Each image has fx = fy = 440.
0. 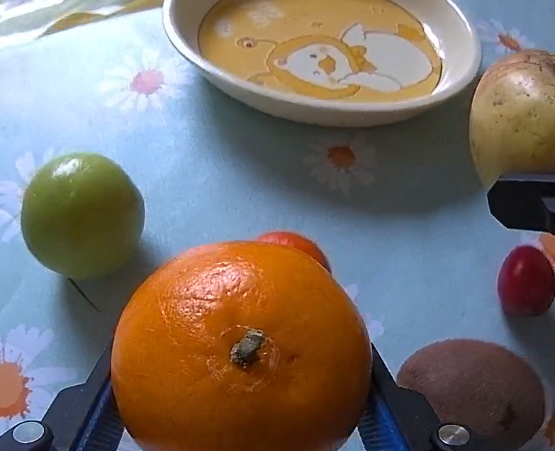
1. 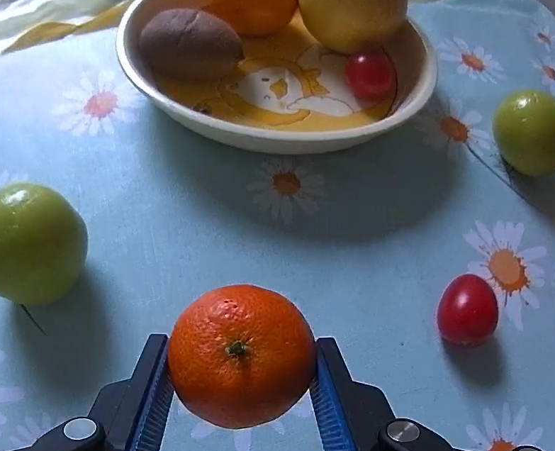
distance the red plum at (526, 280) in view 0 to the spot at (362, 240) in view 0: 0.08 metres
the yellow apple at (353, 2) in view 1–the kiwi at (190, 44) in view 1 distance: 0.10 metres
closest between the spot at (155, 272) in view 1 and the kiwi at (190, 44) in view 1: the spot at (155, 272) in view 1
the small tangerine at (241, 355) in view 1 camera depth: 0.10 metres
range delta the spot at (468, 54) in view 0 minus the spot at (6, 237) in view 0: 0.05 metres
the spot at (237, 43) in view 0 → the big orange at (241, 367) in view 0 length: 0.23 metres
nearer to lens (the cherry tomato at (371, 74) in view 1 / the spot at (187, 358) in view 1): the spot at (187, 358) in view 1
